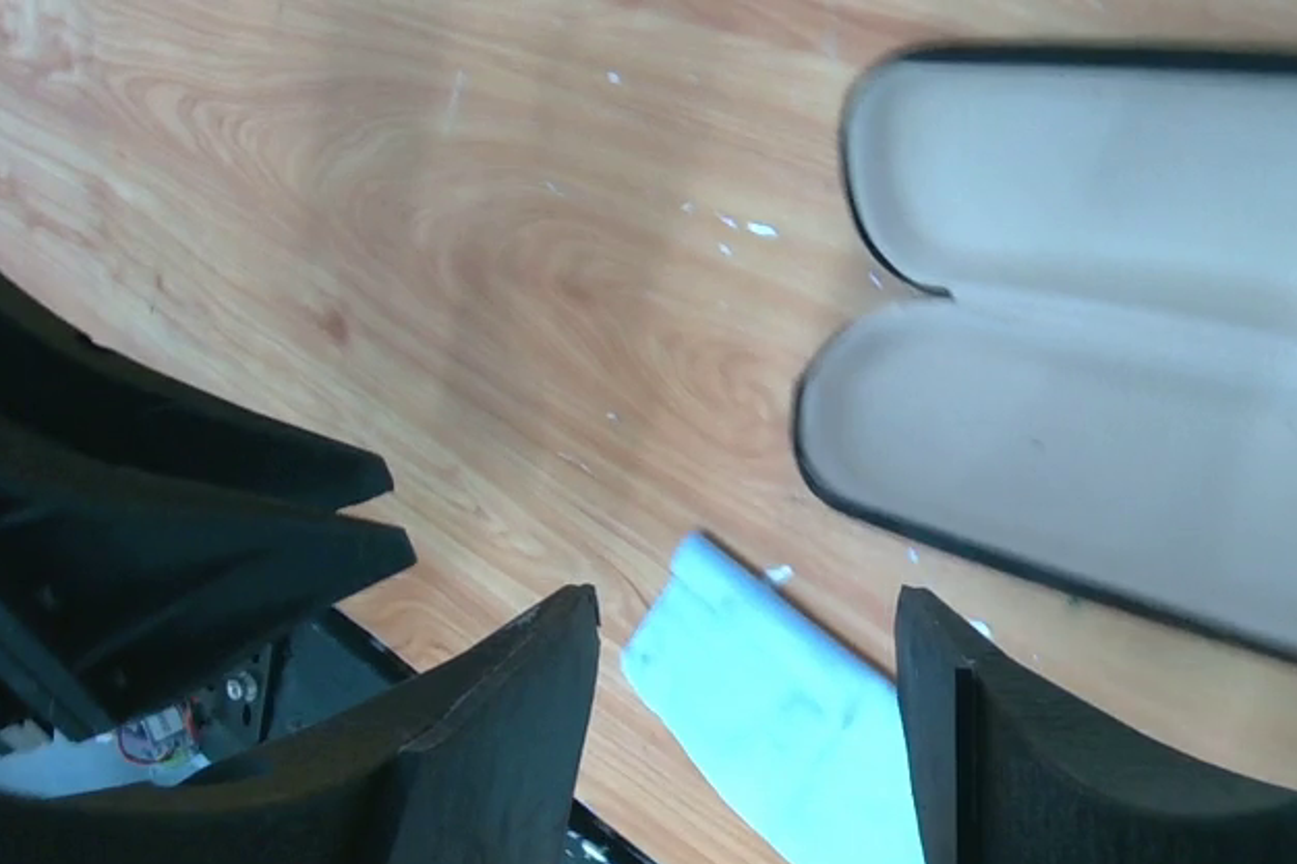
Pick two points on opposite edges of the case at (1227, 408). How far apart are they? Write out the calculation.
Actual size: about 12.6 cm
Edges: (1208, 631), (1259, 57)
Apparent size = sqrt((1259 - 1208)^2 + (631 - 57)^2) = 576 px
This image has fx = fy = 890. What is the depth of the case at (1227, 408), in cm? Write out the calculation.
Distance = focal length * actual size / apparent size = 890 * 12.6 / 576 = 19.5 cm
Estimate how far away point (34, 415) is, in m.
0.215
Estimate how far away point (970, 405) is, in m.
0.228
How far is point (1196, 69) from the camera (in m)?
0.191
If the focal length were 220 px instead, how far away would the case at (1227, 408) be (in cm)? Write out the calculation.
Distance = focal length * actual size / apparent size = 220 * 12.6 / 576 = 4.8 cm
